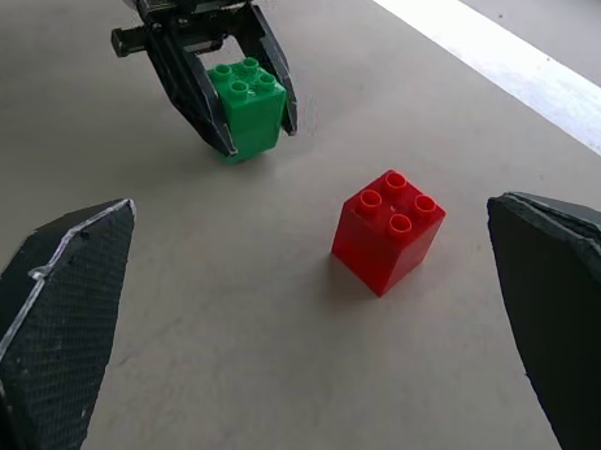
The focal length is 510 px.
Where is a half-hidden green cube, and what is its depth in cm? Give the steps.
Pixel: (252, 95)
Edges: (242, 61), (262, 151)
Span in pixels = √((262 - 242)² + (151 - 61)²) = 92 px
Physical span ≈ 4.5 cm
Depth = focal length · physical span / span in pixels = 510 · 4.5 / 92 = 24.9 cm
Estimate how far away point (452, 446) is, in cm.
17.5
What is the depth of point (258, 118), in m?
0.238
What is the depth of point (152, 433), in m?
0.173
